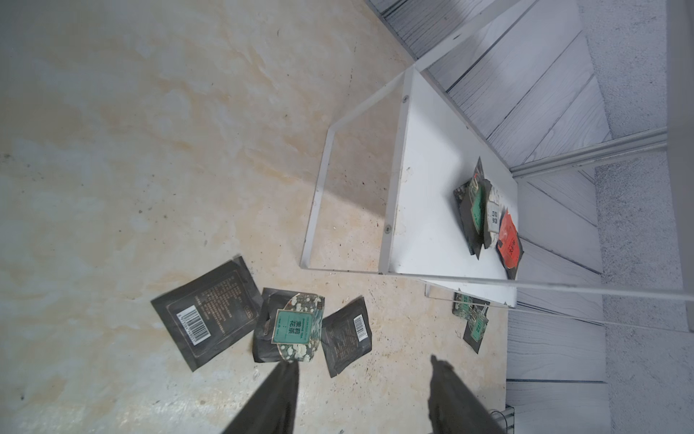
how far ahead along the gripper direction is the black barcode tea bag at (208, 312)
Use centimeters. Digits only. 13.0
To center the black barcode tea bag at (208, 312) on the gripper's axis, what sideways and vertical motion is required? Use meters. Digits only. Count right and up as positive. (-0.155, -0.100)
